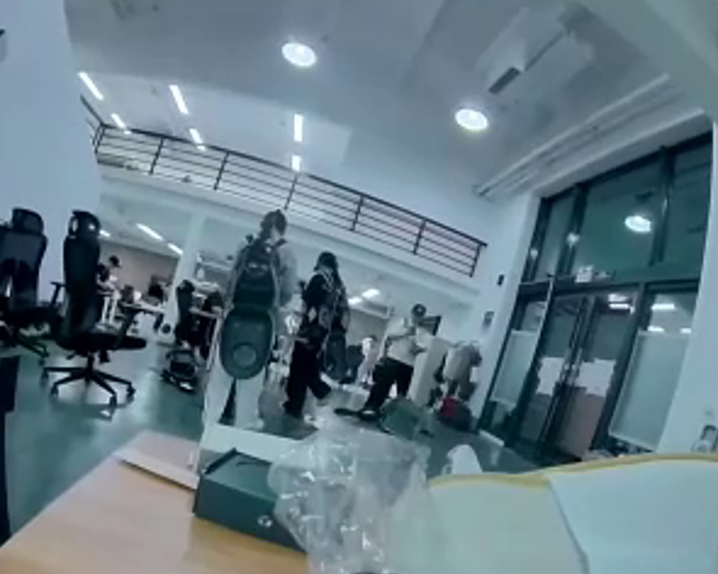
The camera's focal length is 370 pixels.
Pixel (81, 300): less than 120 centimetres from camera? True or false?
false
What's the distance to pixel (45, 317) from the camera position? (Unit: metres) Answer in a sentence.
Pixel (45, 317) appears at a camera distance of 2.412 metres.
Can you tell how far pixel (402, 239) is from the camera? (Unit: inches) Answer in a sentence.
From the viewpoint of this photo, pixel (402, 239) is 259.7 inches away.
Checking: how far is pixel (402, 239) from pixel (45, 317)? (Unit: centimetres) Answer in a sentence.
Measured in 3D, the distance from pixel (402, 239) to pixel (45, 317) is 534.7 centimetres.
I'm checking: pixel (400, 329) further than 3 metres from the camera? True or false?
true
